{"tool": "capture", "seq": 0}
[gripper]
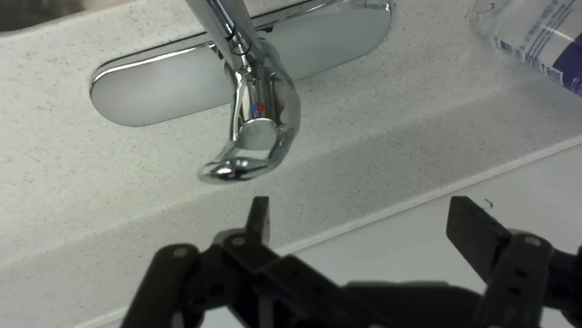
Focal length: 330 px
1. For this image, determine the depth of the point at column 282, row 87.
8.5 in
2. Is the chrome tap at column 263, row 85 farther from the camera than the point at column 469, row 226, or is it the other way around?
the chrome tap at column 263, row 85
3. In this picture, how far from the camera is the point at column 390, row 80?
13.6 in
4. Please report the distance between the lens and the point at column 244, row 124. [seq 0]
7.5 in
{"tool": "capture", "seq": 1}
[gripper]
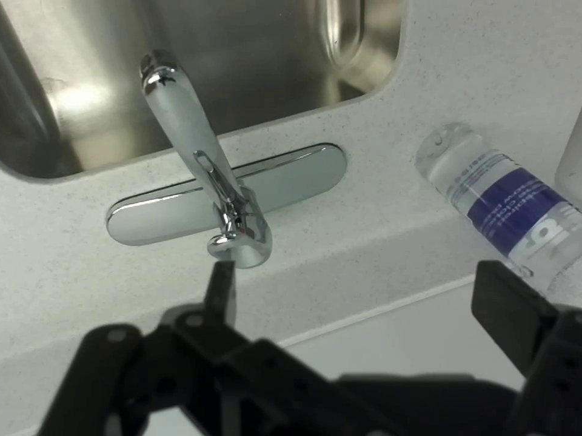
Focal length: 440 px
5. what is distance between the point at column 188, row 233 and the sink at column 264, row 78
8.6 in
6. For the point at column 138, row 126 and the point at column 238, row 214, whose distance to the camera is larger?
the point at column 138, row 126
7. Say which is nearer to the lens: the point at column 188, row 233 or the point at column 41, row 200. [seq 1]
the point at column 41, row 200
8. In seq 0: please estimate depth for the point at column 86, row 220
13.7 in
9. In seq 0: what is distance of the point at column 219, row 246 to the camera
4.5 in
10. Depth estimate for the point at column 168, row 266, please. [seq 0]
4.0 in
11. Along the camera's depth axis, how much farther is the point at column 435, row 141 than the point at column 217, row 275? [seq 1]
14.5 in
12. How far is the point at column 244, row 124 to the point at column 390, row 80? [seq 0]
8.3 in
